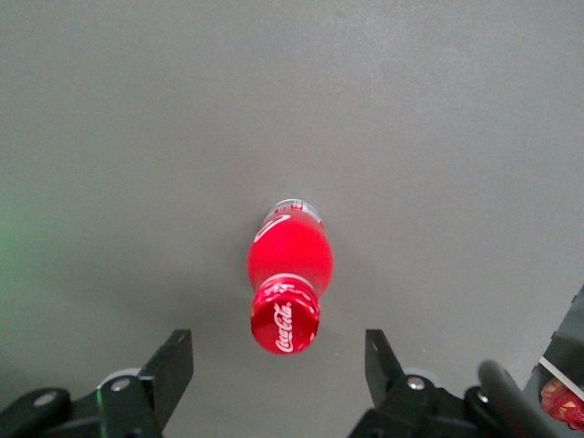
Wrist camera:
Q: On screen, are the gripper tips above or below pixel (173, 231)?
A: below
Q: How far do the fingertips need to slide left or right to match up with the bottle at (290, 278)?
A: right: 8 millimeters
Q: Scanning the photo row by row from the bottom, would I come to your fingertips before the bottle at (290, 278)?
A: yes
